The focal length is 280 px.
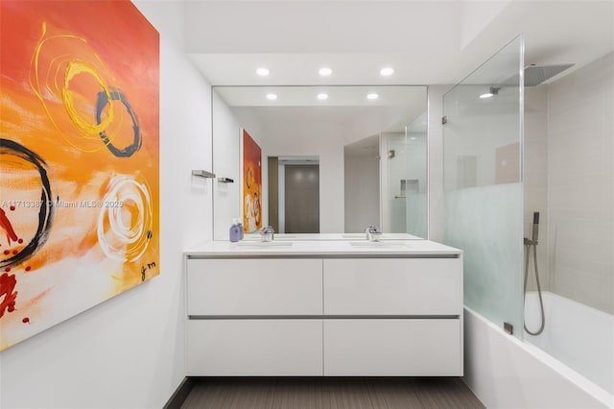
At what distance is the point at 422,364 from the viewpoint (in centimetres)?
171

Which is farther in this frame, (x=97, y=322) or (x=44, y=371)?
(x=97, y=322)

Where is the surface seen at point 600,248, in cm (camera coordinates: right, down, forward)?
(194, 29, 184)

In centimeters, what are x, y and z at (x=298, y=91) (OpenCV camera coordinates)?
(-6, -88, 217)

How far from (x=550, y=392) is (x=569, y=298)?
45.7 inches

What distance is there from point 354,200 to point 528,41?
142 centimetres

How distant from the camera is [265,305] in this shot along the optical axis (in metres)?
1.73

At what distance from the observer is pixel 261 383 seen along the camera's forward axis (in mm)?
1843

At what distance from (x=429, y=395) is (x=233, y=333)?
1.28 metres

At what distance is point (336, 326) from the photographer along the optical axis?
1.73 m

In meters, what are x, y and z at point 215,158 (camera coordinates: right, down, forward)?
(-0.73, -0.36, 2.20)

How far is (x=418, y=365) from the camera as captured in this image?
67.3 inches

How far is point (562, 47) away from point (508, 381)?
1944mm

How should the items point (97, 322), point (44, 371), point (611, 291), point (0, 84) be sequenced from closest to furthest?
point (0, 84), point (44, 371), point (97, 322), point (611, 291)

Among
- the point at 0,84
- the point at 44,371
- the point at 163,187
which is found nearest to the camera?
the point at 0,84

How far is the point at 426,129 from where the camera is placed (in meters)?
2.22

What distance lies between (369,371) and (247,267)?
0.99 metres

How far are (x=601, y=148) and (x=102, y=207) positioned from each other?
284 centimetres

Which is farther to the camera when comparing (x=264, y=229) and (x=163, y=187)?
(x=264, y=229)

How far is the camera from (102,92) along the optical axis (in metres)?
1.02

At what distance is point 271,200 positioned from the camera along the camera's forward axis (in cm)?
226

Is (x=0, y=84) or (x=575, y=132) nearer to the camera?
(x=0, y=84)

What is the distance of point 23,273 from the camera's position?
2.44 ft
